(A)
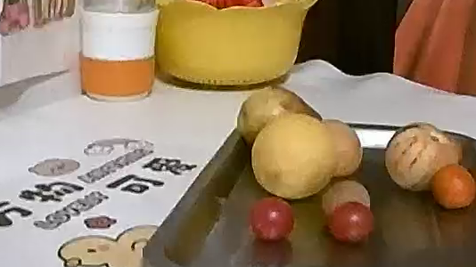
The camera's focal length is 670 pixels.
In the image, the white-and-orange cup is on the left.
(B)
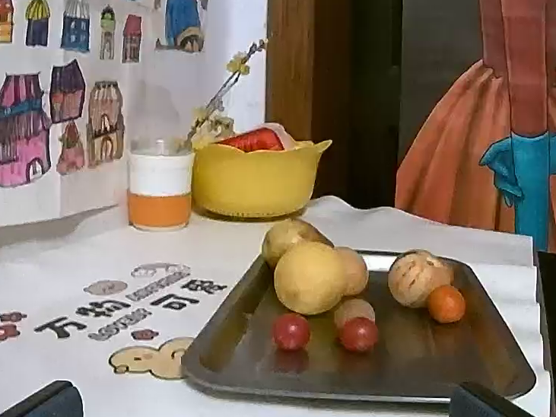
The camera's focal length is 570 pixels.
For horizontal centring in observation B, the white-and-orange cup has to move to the right.
